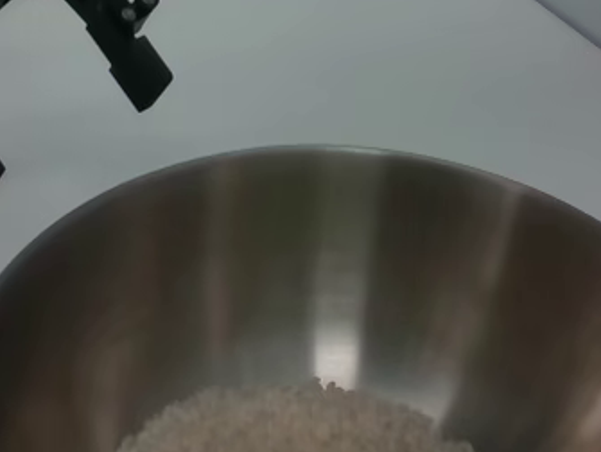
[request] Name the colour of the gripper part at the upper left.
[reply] The gripper part at the upper left is black.
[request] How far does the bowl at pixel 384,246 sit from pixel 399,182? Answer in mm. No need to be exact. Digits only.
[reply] 25
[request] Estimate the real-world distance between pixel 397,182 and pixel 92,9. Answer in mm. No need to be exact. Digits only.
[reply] 126
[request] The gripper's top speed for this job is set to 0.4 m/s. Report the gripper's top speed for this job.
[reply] 0.4 m/s
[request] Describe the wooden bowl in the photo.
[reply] The bowl isn't wooden; it is shiny metal.
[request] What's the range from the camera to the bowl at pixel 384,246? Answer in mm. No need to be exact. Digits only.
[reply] 402
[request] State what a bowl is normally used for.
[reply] A bowl is normally used for holding or mixing food and ingredients.
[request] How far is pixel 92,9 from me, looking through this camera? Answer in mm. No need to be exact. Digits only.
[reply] 381
